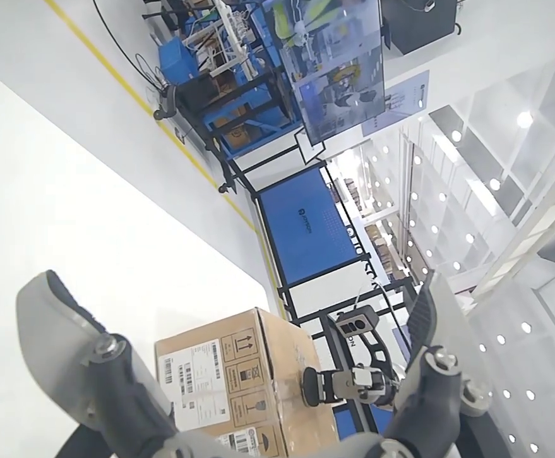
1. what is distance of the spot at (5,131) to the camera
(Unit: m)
0.33 meters
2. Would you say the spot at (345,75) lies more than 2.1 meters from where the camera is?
yes
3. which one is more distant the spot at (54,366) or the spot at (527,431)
the spot at (527,431)
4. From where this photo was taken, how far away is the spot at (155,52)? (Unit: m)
3.04 meters
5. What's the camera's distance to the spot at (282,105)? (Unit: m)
2.77 meters
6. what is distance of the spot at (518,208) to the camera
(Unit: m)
4.58 meters
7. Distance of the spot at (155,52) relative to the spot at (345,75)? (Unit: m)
1.84 meters
